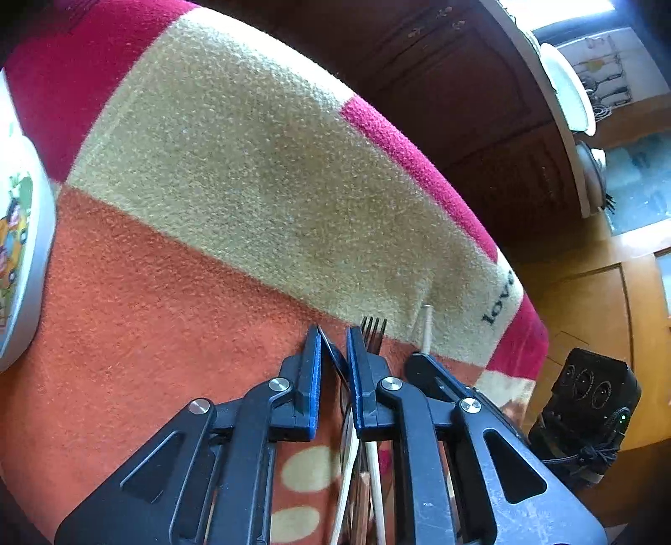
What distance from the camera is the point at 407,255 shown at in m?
0.140

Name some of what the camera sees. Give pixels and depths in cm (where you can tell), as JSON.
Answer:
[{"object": "fork", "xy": [373, 331], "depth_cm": 14.5}, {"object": "white bowl", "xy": [24, 234]}, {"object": "metal spoon", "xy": [335, 359], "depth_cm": 12.6}, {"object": "striped fleece blanket", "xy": [235, 176], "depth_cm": 9.6}]

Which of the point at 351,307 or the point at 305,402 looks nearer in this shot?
the point at 305,402

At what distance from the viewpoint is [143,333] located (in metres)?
0.082

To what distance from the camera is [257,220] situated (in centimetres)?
10.6

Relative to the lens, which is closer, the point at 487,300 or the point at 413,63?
the point at 487,300

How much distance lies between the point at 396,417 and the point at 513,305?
0.210m

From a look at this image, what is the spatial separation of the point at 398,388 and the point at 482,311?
14.7 cm

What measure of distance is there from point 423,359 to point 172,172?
161mm

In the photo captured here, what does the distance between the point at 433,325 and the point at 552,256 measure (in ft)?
3.464

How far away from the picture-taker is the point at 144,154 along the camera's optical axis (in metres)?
0.076

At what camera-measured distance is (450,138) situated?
0.693m

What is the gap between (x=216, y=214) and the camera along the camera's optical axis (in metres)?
0.098

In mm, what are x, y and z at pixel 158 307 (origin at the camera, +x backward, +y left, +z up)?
(-87, 70, -13)

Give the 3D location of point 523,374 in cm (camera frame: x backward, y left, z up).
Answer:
(-28.6, -28.5, -14.8)

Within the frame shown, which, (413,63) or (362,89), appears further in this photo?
(362,89)

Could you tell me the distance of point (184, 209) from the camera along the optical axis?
91 millimetres

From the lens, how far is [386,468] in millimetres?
141
